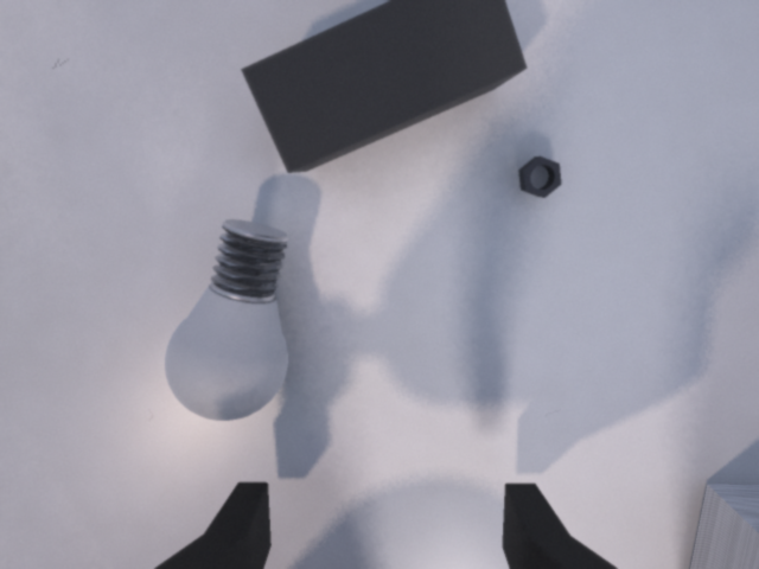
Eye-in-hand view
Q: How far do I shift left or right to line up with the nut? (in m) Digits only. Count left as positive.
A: -0.04
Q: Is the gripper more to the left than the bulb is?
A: No.
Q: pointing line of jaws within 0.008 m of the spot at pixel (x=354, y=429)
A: No.
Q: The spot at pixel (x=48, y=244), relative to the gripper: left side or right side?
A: left
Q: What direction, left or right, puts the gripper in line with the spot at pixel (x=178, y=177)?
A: left
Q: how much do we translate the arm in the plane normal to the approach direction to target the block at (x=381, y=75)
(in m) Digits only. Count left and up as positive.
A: [+0.00, +0.11]
